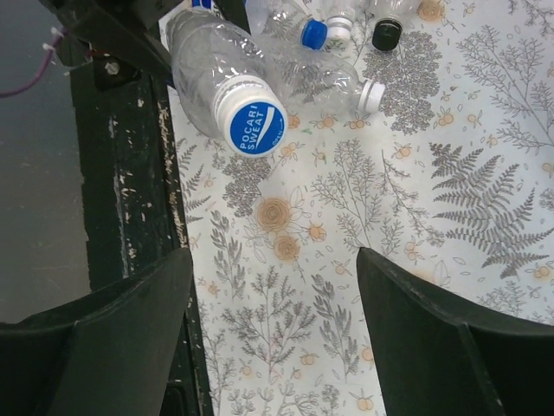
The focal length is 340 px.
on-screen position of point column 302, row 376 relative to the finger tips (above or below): below
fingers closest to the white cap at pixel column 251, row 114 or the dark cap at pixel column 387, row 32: the white cap
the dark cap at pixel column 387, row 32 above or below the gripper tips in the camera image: above
